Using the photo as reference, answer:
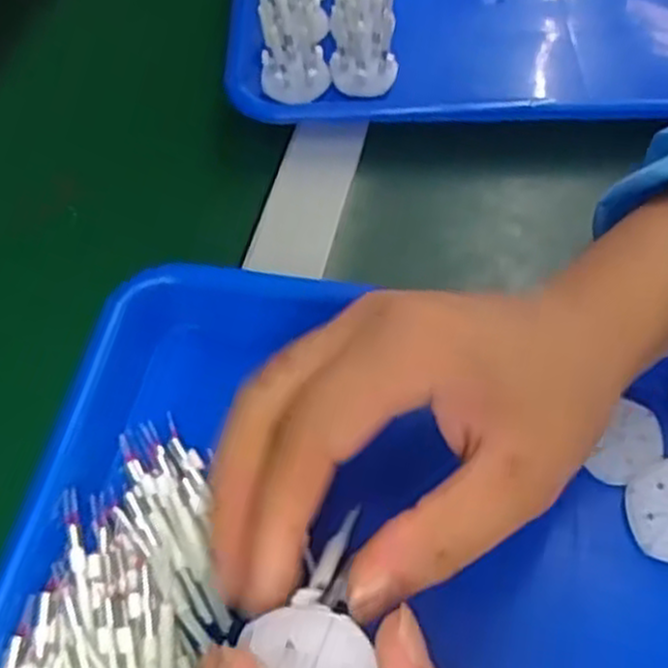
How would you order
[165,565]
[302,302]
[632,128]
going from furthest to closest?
[632,128]
[302,302]
[165,565]

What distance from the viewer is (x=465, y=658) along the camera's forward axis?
32.1 cm

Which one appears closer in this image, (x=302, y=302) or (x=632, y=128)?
(x=302, y=302)

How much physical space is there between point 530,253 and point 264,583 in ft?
0.74

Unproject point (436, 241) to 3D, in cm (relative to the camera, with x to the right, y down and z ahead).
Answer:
(5.3, -4.8, 38.9)

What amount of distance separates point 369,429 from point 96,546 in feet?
0.44

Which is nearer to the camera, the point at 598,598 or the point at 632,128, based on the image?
the point at 598,598

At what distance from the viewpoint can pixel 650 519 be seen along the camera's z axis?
0.31m

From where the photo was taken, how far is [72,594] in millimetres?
300

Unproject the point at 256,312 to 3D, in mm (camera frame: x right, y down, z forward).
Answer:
(-34, -11, 351)

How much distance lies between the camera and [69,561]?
11.97 inches

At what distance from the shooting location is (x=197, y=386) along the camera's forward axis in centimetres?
34.8

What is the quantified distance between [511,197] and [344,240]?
0.10 meters

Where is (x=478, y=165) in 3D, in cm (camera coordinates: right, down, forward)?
(8.3, -9.7, 42.4)

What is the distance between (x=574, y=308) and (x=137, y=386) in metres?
0.19

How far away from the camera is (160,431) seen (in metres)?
0.34

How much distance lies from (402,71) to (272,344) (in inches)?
7.50

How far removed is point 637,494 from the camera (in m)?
0.32

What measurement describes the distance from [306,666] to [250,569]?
0.099ft

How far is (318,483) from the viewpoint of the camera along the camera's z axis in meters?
0.23

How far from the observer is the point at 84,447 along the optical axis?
33.3cm

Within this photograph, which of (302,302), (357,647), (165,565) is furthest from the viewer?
(302,302)
